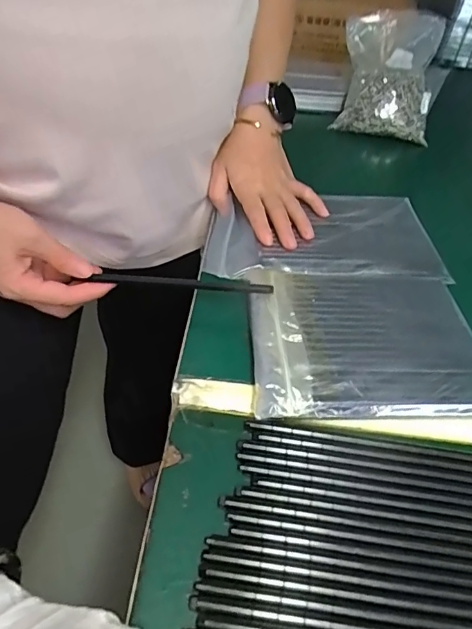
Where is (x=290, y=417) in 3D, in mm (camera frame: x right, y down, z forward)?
(38, 71, 337)

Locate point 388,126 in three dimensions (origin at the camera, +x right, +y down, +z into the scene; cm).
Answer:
(22.3, -27.6, 70.5)

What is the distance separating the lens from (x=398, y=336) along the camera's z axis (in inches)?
15.57

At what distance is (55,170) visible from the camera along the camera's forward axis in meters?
0.38

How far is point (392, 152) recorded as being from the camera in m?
0.72

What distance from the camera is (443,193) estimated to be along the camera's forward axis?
664 mm

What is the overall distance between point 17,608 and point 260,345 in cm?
21.9

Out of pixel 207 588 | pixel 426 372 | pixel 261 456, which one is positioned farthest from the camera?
pixel 426 372

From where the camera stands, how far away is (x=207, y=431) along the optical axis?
1.104 feet

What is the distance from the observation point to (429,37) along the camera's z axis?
2.342 feet

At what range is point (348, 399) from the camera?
34.8 centimetres

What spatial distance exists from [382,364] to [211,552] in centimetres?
18.4

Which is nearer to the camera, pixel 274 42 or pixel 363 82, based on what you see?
pixel 274 42

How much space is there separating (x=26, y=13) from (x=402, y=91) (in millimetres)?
546

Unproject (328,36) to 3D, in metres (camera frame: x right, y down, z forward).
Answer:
(0.181, -0.540, 0.930)

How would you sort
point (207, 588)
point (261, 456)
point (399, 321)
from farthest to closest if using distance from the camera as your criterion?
point (399, 321), point (261, 456), point (207, 588)

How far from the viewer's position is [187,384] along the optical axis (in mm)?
362

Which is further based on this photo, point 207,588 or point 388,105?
point 388,105

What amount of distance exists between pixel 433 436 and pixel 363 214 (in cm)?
26.2

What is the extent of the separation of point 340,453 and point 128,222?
0.27 meters

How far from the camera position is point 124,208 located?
0.42 m

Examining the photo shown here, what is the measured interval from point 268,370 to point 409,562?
0.15 meters

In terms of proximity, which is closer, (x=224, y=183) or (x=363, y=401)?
(x=363, y=401)
